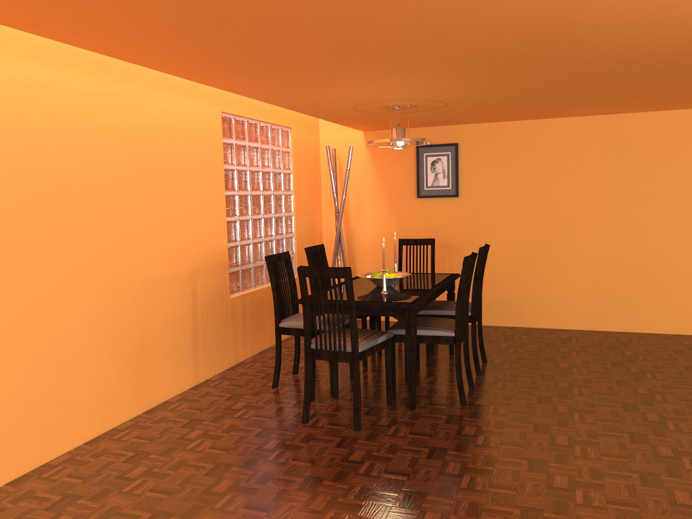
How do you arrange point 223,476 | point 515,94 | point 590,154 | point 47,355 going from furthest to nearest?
1. point 590,154
2. point 515,94
3. point 47,355
4. point 223,476

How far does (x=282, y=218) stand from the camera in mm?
4844

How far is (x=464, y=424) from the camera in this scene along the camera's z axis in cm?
295

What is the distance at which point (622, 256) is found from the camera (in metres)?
4.73

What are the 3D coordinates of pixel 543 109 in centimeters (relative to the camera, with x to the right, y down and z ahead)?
(140, -107, 425)

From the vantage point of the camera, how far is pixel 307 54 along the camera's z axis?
8.05 feet

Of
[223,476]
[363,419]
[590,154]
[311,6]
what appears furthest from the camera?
[590,154]

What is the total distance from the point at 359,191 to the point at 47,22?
12.0ft

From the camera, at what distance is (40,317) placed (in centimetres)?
261

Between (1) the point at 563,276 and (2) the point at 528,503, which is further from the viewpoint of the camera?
(1) the point at 563,276

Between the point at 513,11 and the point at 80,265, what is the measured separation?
2.16 metres

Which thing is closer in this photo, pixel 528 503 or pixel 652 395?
pixel 528 503

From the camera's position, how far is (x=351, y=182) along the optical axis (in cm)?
545

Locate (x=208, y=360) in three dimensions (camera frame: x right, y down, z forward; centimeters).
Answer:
(-88, 65, 383)

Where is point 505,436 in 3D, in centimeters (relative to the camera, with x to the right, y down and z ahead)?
(74, 82, 279)

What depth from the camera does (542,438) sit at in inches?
109

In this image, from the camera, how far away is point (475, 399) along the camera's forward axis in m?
3.30

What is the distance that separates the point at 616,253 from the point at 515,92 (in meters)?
1.91

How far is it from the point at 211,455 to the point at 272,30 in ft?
5.91

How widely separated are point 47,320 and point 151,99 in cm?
134

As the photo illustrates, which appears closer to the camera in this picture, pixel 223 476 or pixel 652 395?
pixel 223 476

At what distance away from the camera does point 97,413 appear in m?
2.93

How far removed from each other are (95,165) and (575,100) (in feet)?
9.62
